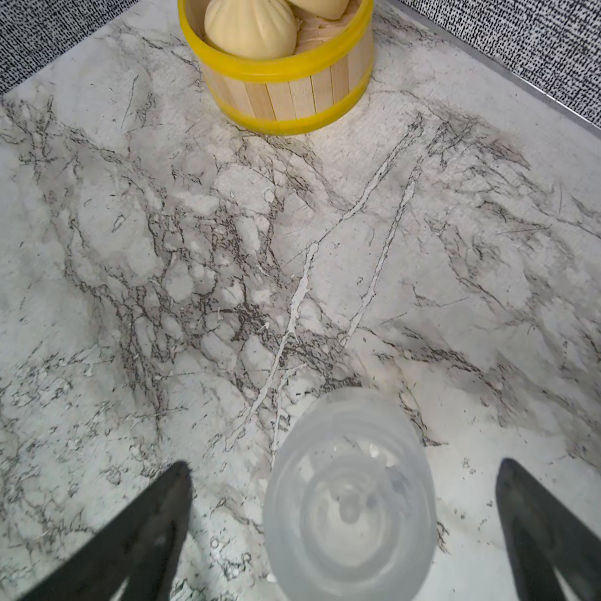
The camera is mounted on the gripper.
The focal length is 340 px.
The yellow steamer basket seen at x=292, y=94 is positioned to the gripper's left.
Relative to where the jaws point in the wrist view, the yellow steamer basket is 0.10m up.
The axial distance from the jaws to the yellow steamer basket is 0.25m.
